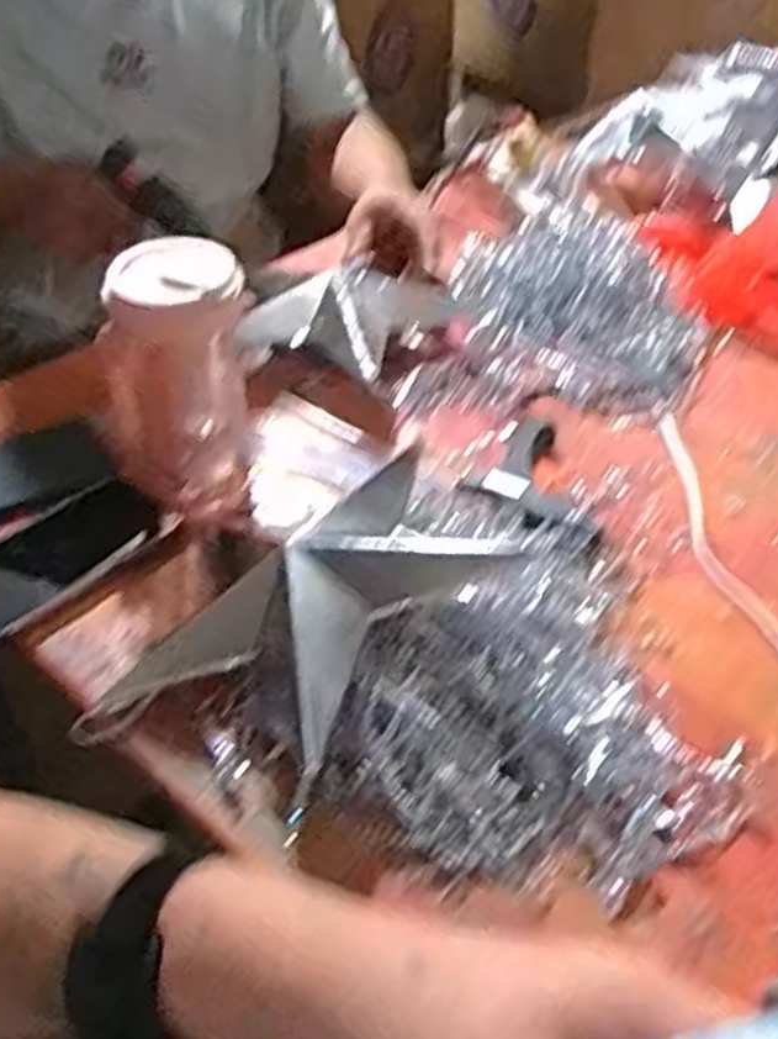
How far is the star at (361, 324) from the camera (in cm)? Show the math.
Edges: (237, 339), (457, 308)
Real size ≈ 18.9 cm
Size in pixels = √((457 - 237)² + (339 - 308)²) = 222 px
Focal length ≈ 980 px
Depth = focal length · real size / size in pixels = 980 · 18.9 / 222 = 83.4 cm
